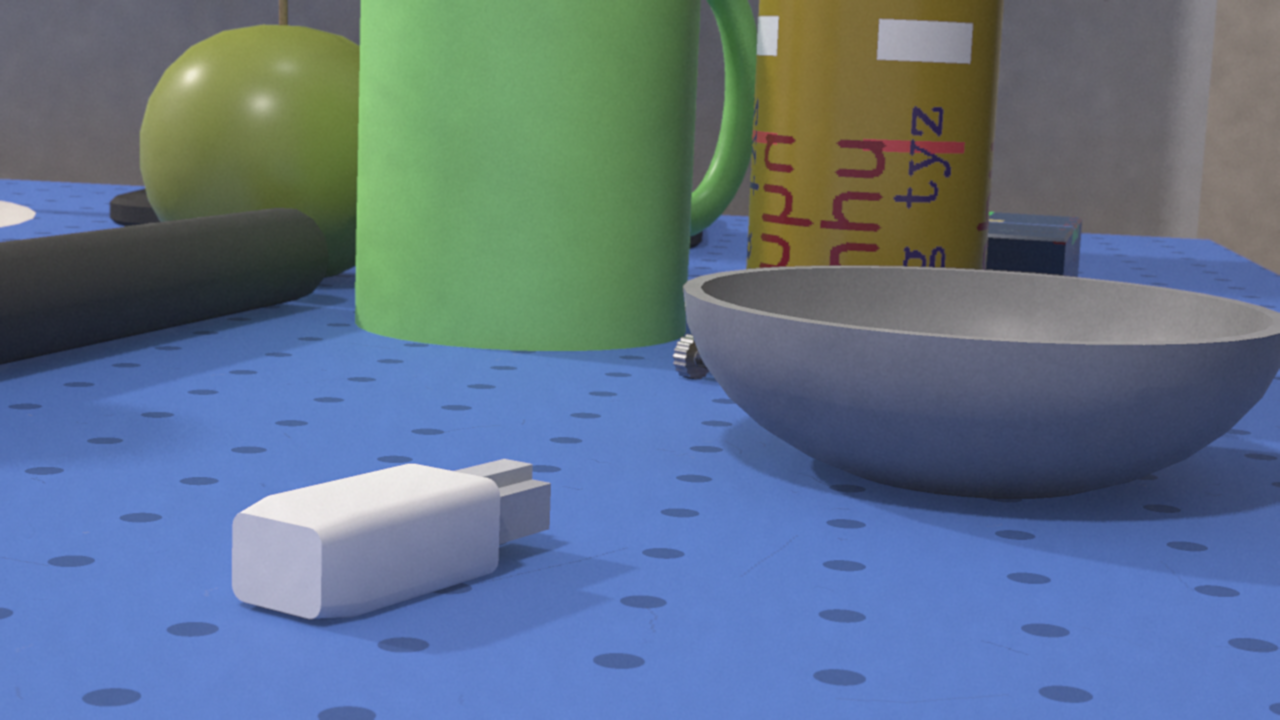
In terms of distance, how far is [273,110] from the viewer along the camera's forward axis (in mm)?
529

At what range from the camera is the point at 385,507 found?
0.242m

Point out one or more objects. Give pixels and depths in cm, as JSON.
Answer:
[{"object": "bowl", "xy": [982, 386], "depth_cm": 29.1}]

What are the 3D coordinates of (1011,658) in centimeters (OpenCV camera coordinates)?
(4.4, 3.6, 23.5)

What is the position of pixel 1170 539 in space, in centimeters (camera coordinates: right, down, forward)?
(8.1, 2.7, 29.8)

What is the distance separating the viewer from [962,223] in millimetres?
418

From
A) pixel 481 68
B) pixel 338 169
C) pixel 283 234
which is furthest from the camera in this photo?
pixel 338 169

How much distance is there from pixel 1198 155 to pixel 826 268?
0.623 metres

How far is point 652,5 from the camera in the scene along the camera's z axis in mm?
459

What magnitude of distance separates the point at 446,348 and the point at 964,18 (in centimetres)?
14.0

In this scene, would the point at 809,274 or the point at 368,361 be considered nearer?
the point at 809,274

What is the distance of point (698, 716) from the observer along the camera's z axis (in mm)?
209

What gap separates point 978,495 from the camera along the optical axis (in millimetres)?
319

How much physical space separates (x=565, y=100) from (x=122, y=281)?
107 mm

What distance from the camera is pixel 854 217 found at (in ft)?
1.352

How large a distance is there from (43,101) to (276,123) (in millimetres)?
532

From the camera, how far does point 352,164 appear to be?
1.763ft

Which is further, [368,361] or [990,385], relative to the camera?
[368,361]
